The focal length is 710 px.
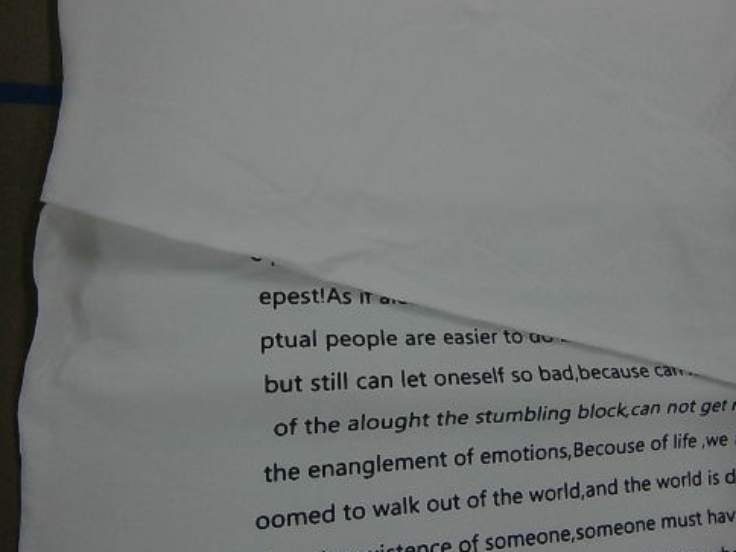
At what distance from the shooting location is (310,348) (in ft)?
1.176

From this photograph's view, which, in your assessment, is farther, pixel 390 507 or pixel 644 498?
pixel 644 498

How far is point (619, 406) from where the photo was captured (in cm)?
39.9

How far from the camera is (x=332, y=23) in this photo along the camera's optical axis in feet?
1.262

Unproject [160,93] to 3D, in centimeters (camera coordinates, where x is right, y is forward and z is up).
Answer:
(-10.3, 35.7, 9.1)

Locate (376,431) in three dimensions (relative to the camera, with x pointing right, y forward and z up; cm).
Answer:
(0.4, 36.2, -8.0)

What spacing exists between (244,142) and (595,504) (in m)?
0.273

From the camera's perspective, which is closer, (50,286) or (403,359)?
(50,286)

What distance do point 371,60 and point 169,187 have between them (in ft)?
0.423

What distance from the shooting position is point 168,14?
36.3 cm

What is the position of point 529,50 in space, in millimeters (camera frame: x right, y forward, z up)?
(94, 415, 130)

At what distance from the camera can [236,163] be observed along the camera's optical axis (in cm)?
36.1

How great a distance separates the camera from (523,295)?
0.395 metres

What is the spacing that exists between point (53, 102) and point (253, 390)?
0.168 metres

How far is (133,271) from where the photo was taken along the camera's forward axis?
34.2cm

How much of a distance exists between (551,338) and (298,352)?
0.143 m

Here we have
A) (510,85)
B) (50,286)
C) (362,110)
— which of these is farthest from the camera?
(510,85)

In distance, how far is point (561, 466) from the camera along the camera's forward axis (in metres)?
0.387

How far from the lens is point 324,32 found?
0.383 m

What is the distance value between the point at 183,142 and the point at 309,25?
0.306 feet

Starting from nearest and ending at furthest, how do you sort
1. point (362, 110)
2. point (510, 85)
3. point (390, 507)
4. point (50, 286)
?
point (50, 286) → point (390, 507) → point (362, 110) → point (510, 85)

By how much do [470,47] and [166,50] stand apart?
166 mm

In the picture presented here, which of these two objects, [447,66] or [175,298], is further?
[447,66]
